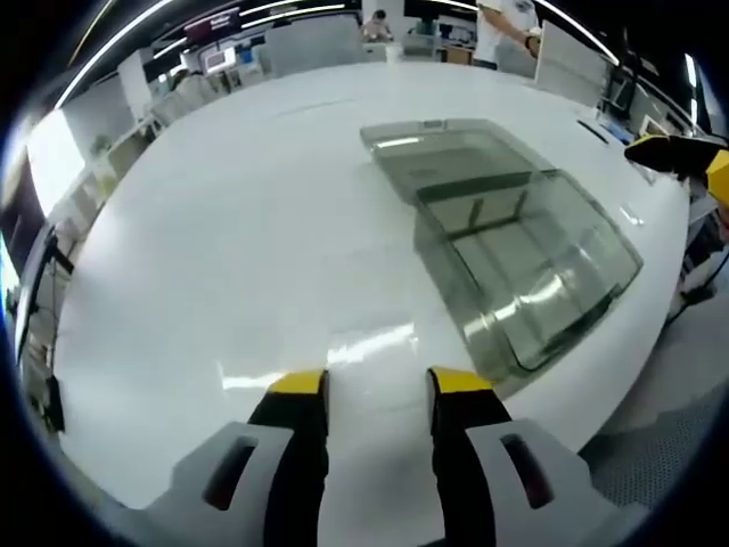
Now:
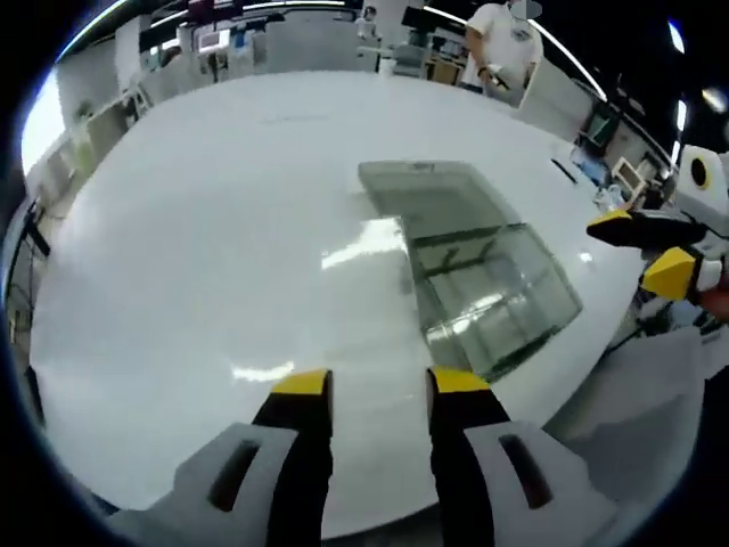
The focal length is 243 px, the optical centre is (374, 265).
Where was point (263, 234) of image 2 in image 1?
[264, 216]
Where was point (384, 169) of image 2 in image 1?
[390, 132]
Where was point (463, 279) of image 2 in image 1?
[495, 241]
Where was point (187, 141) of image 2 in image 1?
[198, 149]
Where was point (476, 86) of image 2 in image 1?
[490, 61]
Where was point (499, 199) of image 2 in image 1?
[526, 150]
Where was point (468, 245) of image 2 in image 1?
[495, 198]
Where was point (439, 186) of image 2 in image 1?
[455, 143]
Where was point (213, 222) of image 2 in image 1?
[217, 214]
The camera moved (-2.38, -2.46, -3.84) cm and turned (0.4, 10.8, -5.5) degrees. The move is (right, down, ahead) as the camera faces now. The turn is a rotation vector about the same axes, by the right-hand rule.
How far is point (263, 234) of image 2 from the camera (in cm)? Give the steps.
Match in image 1: (264, 216)
Lens distortion: too large to triangulate
Depth by eye ≈ 22.3 cm
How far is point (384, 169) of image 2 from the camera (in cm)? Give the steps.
Match in image 1: (390, 132)
Lens distortion: too large to triangulate
Depth by eye ≈ 25.7 cm
